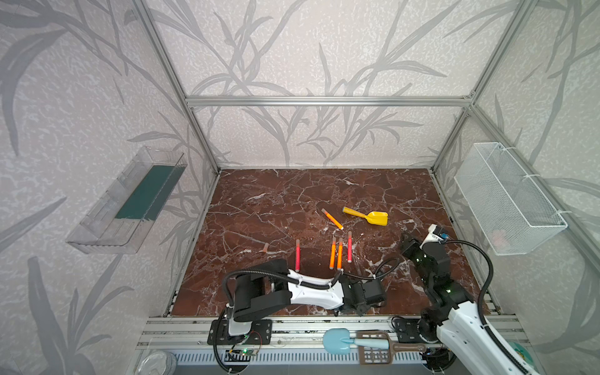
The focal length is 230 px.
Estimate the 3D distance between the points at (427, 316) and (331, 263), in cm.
35.5
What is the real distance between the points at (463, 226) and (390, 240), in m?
0.38
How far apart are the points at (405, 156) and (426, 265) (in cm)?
73.9
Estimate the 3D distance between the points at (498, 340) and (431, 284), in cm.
16.6
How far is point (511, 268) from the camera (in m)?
0.80
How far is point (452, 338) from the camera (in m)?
0.60
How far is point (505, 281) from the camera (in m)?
0.83
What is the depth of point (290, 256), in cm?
92.4
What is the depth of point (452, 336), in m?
0.60
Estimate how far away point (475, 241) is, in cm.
98.9
